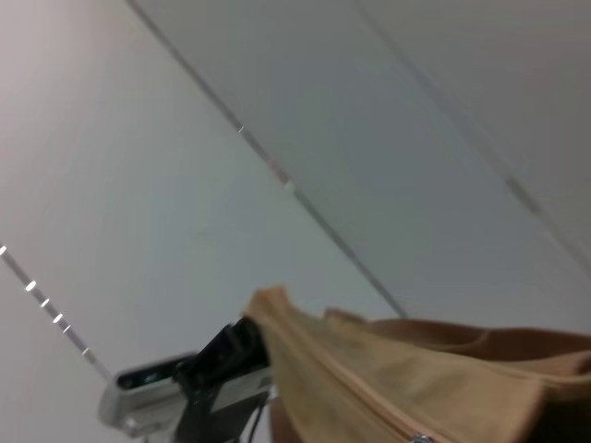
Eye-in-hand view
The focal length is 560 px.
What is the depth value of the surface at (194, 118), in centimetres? It's about 94.1 centimetres away.
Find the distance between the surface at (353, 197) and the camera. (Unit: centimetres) I'd estimate 85.4 centimetres.
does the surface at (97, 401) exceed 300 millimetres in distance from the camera yes
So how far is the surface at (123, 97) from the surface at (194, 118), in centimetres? I'd say 11.7 centimetres.
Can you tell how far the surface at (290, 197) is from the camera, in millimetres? Looks like 951 millimetres.
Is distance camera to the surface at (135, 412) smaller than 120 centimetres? yes
